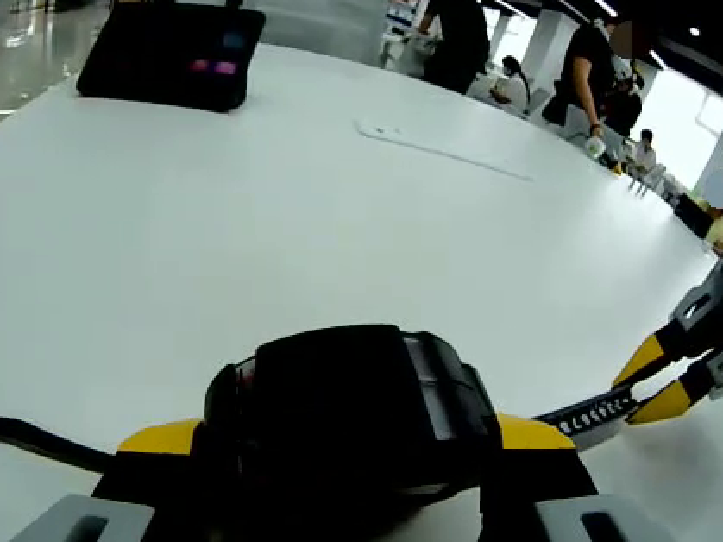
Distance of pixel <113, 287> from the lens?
around 17.0 cm

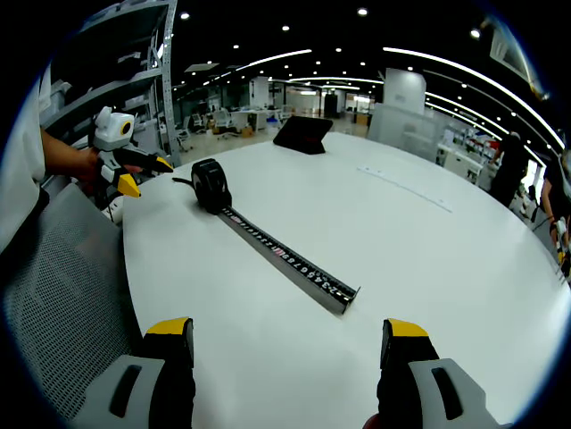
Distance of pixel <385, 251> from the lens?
around 24.1 cm

